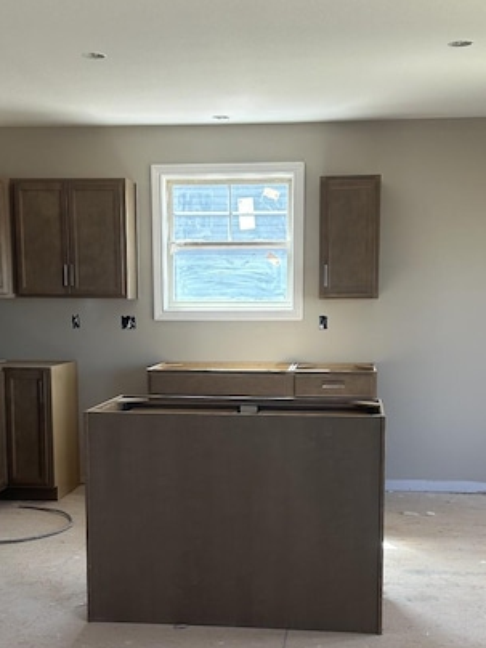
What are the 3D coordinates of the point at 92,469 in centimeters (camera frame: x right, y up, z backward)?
(-64, -62, -385)

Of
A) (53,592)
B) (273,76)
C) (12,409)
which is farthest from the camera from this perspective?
(12,409)

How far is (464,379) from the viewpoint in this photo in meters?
6.41

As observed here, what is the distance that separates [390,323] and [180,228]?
1.65 m

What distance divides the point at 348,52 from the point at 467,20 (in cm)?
71

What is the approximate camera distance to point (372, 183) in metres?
6.27

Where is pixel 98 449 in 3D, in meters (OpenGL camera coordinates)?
(-0.61, -0.53, -3.82)

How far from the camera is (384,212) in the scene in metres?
6.47

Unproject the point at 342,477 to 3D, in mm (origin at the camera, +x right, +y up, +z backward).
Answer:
(404, -625, -3691)

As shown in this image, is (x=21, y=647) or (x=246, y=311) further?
(x=246, y=311)

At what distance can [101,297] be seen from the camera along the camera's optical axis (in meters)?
6.48

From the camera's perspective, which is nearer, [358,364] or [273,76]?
[273,76]

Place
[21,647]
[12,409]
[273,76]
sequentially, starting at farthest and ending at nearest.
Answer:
[12,409]
[273,76]
[21,647]

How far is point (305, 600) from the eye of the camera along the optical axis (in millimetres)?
3702

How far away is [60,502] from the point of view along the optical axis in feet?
20.1

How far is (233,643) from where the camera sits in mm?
3557

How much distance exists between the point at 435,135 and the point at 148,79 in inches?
85.6

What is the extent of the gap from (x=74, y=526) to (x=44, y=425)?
0.87 metres

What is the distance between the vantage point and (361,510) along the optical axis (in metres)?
3.68

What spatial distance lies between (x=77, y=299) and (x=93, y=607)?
322 cm

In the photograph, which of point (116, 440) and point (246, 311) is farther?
point (246, 311)

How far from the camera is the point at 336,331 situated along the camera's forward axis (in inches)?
257

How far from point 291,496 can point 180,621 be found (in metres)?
0.72
